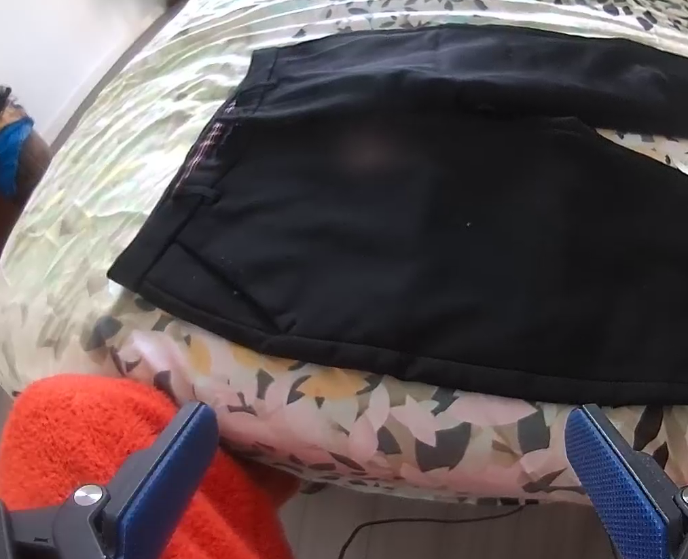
Does the camera see pixel (656,306) at a greater distance than pixel (138,242)? Return a boolean. Answer: false
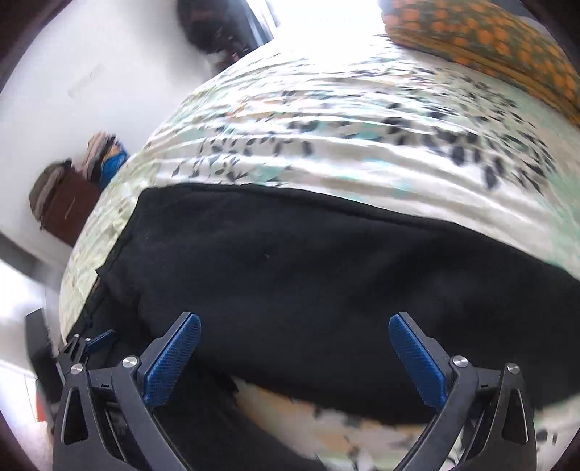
Does the camera see pixel (145,357) at a greater distance than pixel (480,229)? Return a boolean. Answer: false
